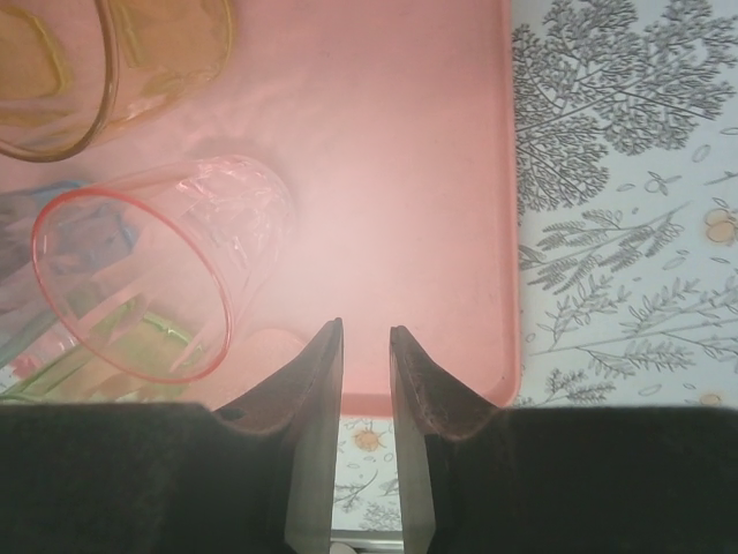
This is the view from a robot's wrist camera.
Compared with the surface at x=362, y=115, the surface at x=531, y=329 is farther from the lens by 3.6 cm.
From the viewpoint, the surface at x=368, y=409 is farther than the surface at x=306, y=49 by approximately 9.0 cm.
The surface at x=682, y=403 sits 24.1 cm from the camera.
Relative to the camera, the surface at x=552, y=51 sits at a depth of 17.9 cm.
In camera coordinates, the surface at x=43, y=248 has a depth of 17.3 cm.
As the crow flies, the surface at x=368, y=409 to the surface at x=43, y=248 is 19.4 cm.
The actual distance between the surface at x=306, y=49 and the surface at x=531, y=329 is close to 17.7 cm.
